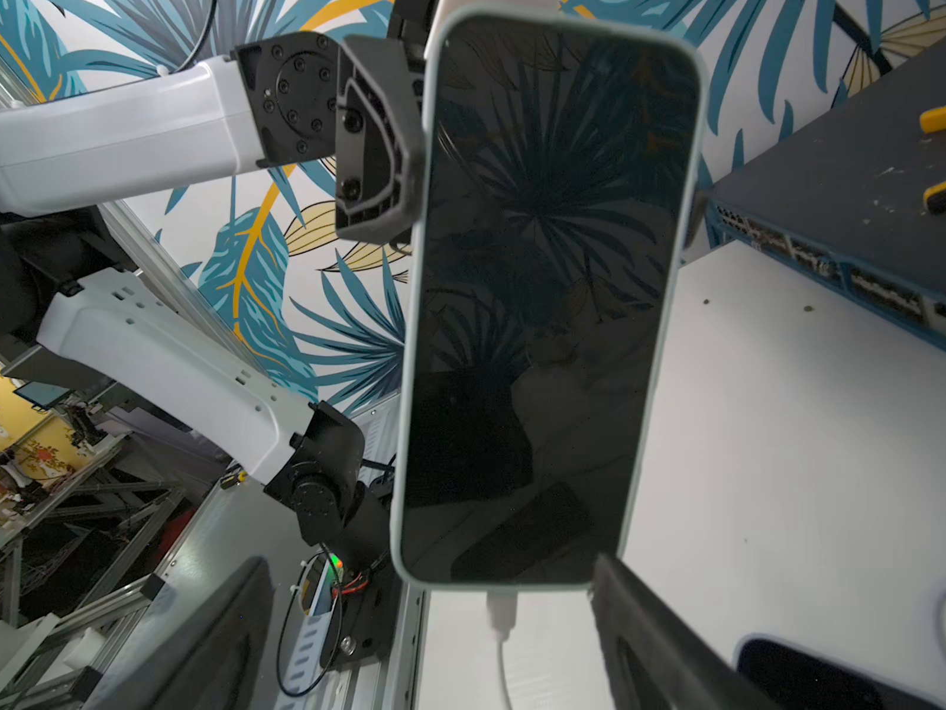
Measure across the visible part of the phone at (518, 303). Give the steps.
Real size ≈ 6.7 cm
Edges: (416, 294), (664, 318)
Size in pixels = √((664 - 416)² + (318 - 294)²) = 249 px
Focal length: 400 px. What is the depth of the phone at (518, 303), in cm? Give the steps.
Distance from the camera = focal length · real size / size in pixels = 400 · 6.7 / 249 = 10.8 cm
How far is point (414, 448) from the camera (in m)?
0.110
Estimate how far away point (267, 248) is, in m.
0.617
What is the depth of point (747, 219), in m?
0.416
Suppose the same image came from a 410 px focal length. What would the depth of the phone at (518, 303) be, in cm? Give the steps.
Distance from the camera = focal length · real size / size in pixels = 410 · 6.7 / 249 = 11.0 cm
